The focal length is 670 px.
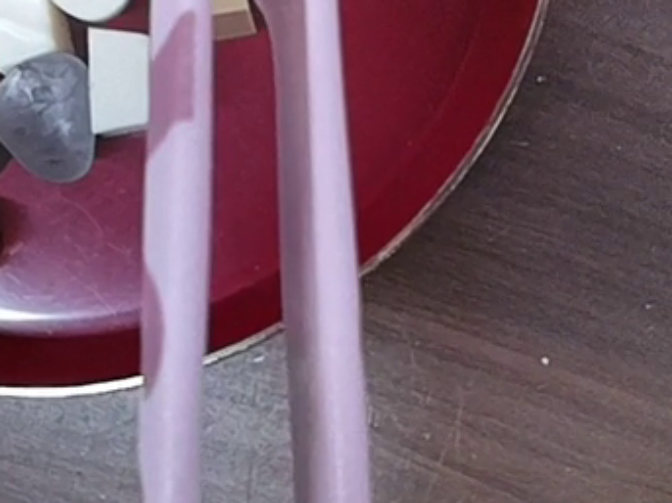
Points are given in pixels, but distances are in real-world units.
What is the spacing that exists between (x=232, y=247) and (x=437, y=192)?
0.200 feet

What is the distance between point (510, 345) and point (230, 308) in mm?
86

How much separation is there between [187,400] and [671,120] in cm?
18.7

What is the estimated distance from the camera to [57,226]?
18.1cm

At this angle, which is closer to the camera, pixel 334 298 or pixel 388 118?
pixel 334 298

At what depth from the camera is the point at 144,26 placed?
0.567 ft

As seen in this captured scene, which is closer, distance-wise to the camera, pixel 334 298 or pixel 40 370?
pixel 334 298

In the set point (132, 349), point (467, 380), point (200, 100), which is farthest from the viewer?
point (467, 380)

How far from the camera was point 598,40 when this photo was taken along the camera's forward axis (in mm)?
189

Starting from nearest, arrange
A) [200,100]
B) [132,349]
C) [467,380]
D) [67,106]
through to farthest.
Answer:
[200,100] → [67,106] → [132,349] → [467,380]

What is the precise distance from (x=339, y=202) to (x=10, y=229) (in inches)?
5.72

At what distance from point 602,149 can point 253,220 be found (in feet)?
0.356

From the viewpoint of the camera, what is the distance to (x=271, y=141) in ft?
0.603

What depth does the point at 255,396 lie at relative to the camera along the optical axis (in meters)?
0.196

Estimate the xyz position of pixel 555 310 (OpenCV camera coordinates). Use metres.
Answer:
(0.068, 0.018, 0.199)

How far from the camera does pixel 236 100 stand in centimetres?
18.2

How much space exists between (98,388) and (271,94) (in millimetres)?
93

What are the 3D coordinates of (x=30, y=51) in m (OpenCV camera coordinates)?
(-0.080, -0.054, 0.159)

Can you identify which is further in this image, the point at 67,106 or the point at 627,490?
the point at 627,490

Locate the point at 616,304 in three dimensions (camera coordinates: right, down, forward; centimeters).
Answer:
(9.0, 1.6, 20.1)

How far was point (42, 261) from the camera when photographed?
0.182 meters

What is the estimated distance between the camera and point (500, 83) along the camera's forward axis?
16.3 cm

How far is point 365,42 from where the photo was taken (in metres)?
0.182
